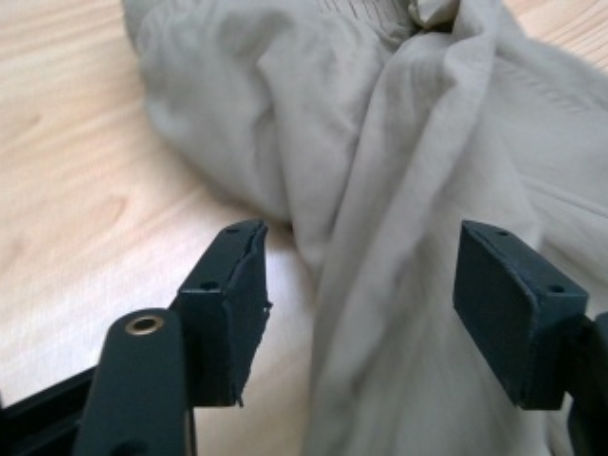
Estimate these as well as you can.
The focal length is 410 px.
> Checking: how far is the surface at [179, 246] from my camera right now?
Options: 25.5 centimeters | 38.1 centimeters | 17.1 centimeters | 11.5 centimeters
17.1 centimeters
> Quick check: how far is the surface at [356, 401] from the surface at [504, 158]?
Options: 18.9 centimeters | 12.3 centimeters | 28.9 centimeters | 8.0 centimeters
12.3 centimeters
> Out of the surface at [204, 204] and the surface at [209, 428], which one is the farther away?
Options: the surface at [204, 204] | the surface at [209, 428]
the surface at [204, 204]
> Can you tell me whether the surface at [504, 158] or the surface at [356, 401] is closer to the camera?
Options: the surface at [504, 158] | the surface at [356, 401]
the surface at [356, 401]
> Find the depth of the surface at [308, 255].
Options: 36.1 centimeters | 24.6 centimeters | 16.7 centimeters
16.7 centimeters
> Please verify whether the lens is less than 7.5 centimeters from the surface at [291, 133].
Options: No | Yes
No
